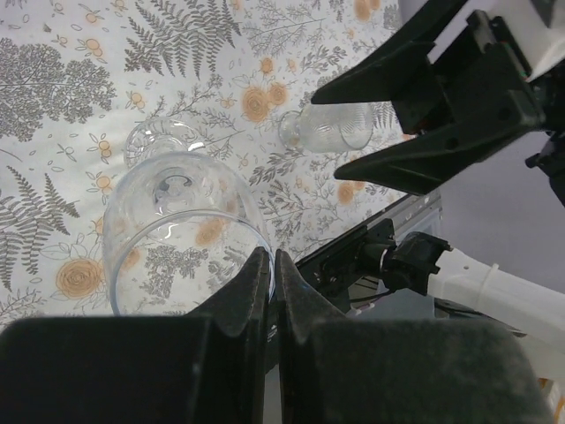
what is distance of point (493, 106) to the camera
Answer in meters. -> 0.204
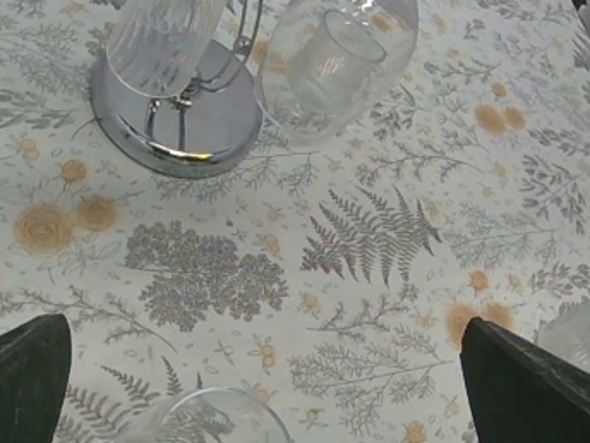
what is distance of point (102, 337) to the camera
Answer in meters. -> 0.459
